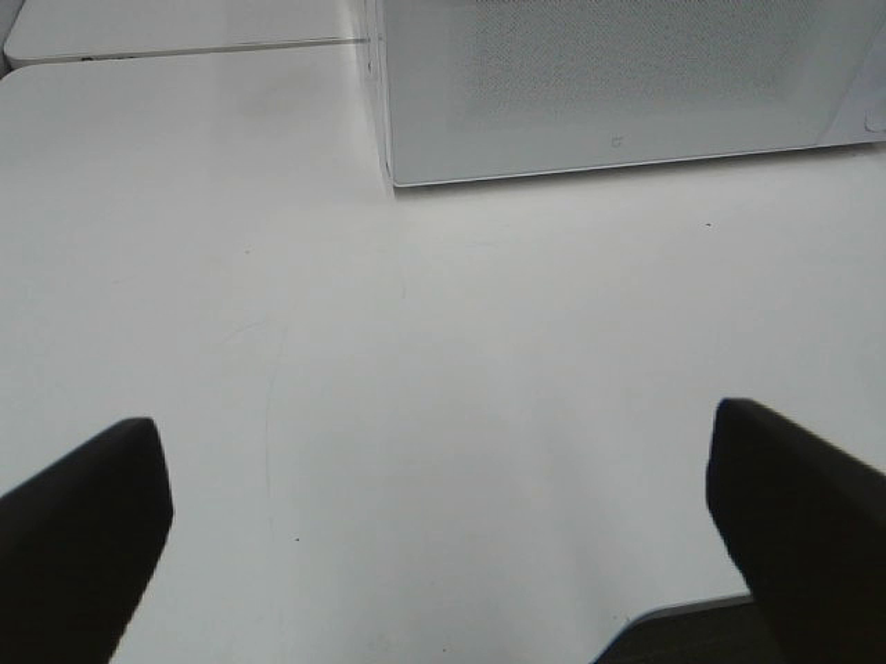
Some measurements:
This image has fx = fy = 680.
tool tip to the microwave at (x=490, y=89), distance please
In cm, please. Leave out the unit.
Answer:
39.4
